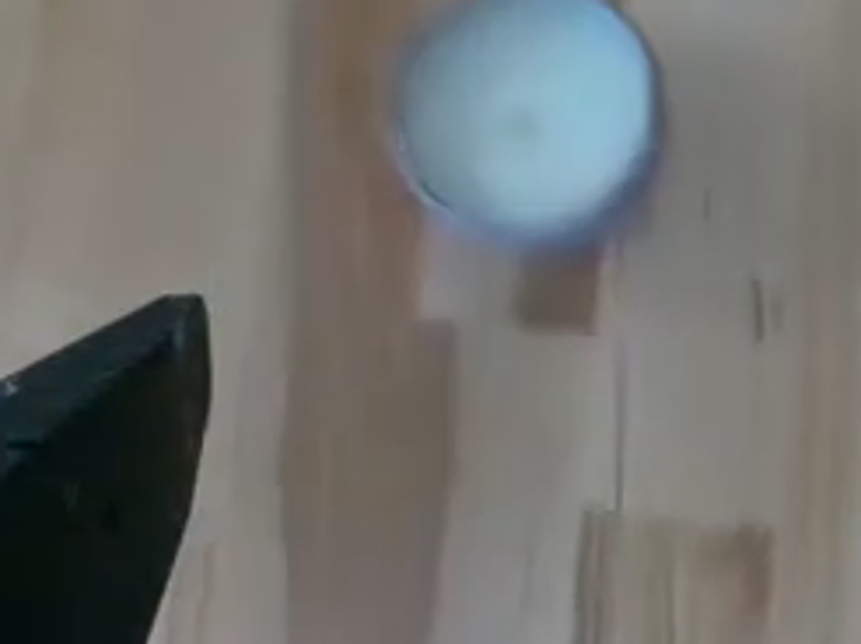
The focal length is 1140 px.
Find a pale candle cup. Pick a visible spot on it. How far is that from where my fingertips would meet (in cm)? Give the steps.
Where the fingertips would meet: at (568, 374), depth ≈ 11.0 cm
Pale candle cup: at (530, 71), depth ≈ 25.5 cm
Forward = object depth − fingertip depth = 25.5 − 11.0 = 14.5 cm
Right of the fingertips ≈ 0.5 cm
Down from the fingertips ≈ -4.2 cm
Distance = √(forward² + right² + down²) = √(14.5² + 0.5² + (-4.2)²) = 15.1 cm
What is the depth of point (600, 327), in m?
0.273
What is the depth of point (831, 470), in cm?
25.8
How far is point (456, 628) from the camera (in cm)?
26.9
